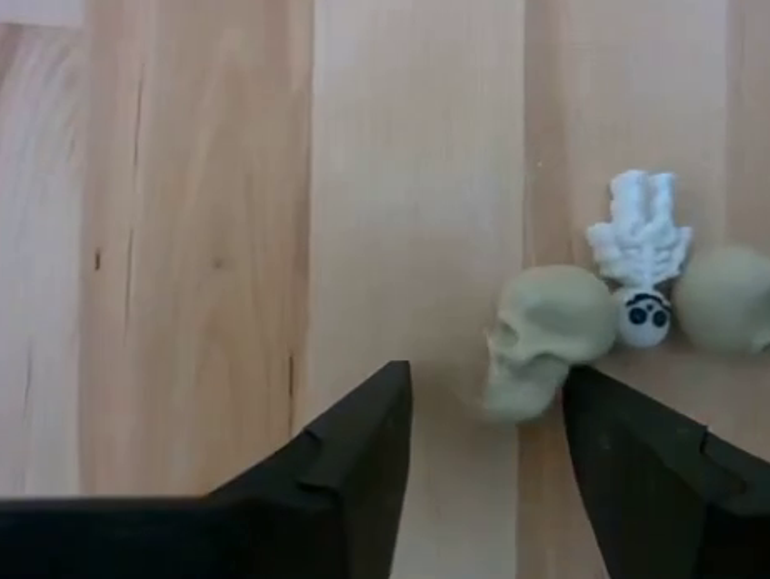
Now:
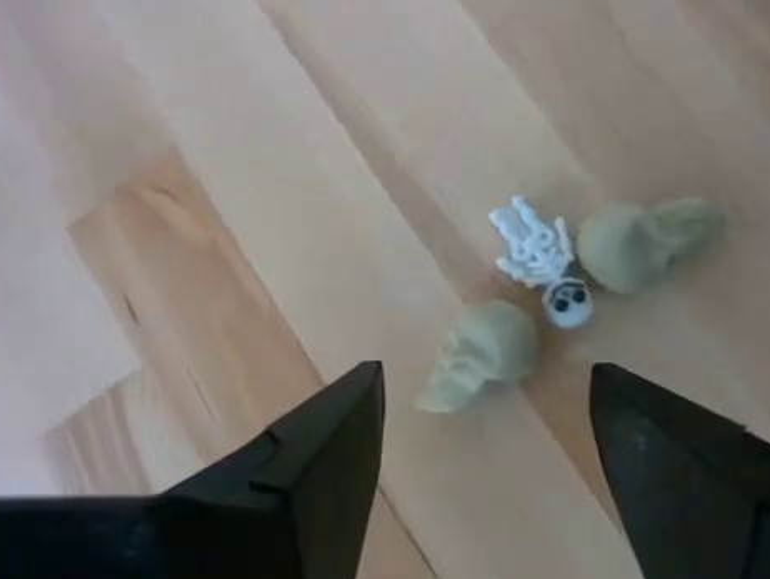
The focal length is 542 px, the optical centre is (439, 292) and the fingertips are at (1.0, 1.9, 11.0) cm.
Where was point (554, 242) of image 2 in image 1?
[670, 247]
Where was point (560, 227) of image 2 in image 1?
[685, 237]
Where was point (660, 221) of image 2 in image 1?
out of view
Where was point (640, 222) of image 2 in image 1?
out of view
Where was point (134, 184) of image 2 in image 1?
out of view
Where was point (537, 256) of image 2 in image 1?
[645, 248]
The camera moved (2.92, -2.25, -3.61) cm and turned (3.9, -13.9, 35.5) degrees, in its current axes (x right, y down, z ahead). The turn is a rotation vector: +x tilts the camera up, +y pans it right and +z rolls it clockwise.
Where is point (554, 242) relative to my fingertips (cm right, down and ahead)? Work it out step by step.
Match in image 1: (670, 247)
Lens distortion: small
With the camera's turn undone = (670, 247) rotated by (-3.9, 13.9, -35.5) degrees = (763, 95)
Shift in x = 763 - 554 = 209 px
Pixels from centre = 763 - 439 = 324 px
Depth = (focal length * move right - pixels from centre * move ahead) / shift = (542 * 2.92 - 324 * (-3.61)) / 209 = (1582.64 - (-1169.64)) / 209 = 2752.28 / 209 = 13.2 cm
Right of the camera = (x - centre x) * depth / focal length = (554 - 439) * 13.2 / 542 = 2.8 cm
Down from the camera = (y - centre y) * depth / focal length = (242 - 292) * 13.2 / 542 = -1.2 cm
Offset = (right, down, depth) - fingertips = (2.8, -1.2, 13.2) - (1.0, 1.9, 11.0) = (1.8, -3.1, 2.2) cm
Is that point where the fingertips would close? no
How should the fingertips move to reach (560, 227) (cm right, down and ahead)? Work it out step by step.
Match in image 1: (685, 237)
Lens distortion: small
With the camera's turn undone = (685, 237) rotated by (-3.9, 13.9, -35.5) degrees = (771, 75)
Shift in x = 771 - 560 = 211 px
Pixels from centre = 771 - 439 = 332 px
Depth = (focal length * move right - pixels from centre * move ahead) / shift = (542 * 2.92 - 332 * (-3.61)) / 211 = (1582.64 - (-1198.52)) / 211 = 2781.16 / 211 = 13.2 cm
Right of the camera = (x - centre x) * depth / focal length = (560 - 439) * 13.2 / 542 = 2.9 cm
Down from the camera = (y - centre y) * depth / focal length = (227 - 292) * 13.2 / 542 = -1.6 cm
Offset = (right, down, depth) - fingertips = (2.9, -1.6, 13.2) - (1.0, 1.9, 11.0) = (1.9, -3.5, 2.2) cm
Is that point where the fingertips would close? no
